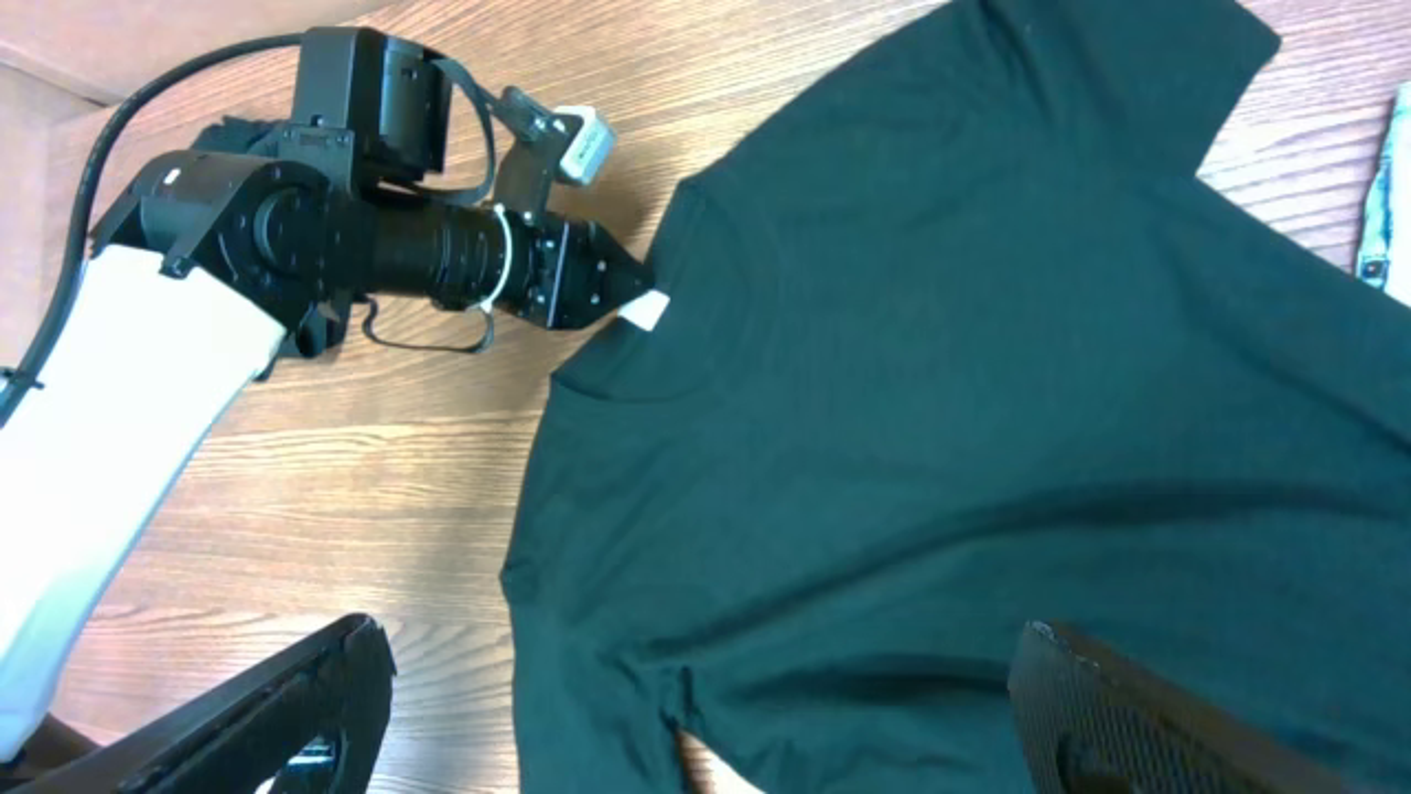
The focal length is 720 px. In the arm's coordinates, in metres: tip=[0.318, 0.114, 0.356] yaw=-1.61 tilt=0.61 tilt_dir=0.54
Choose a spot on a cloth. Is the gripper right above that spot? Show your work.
Cloth: at (1002, 400)
Going straight down, the gripper lands at: (915, 492)
Offset right in the picture ≈ 0.050 m
Offset up in the picture ≈ 0.056 m
Picture right, in the arm's axes = (cos(yaw), sin(yaw)) = (cos(-1.61), sin(-1.61)) = (-0.039, -0.999)
Picture up, in the arm's axes = (-sin(yaw), cos(yaw)) = (0.999, -0.039)
Move = offset right × picture right + offset up × picture up = 0.050 × (-0.039, -0.999) + 0.056 × (0.999, -0.039) = (0.054, -0.052) m
Goal = tip + move = (0.318, 0.114) + (0.054, -0.052) = (0.372, 0.062) m
Length of the move = √(0.054² + (-0.052)²) = 0.075 m
Lined up (within 0.02 m)? 0.075 ≥ 0.02, so no
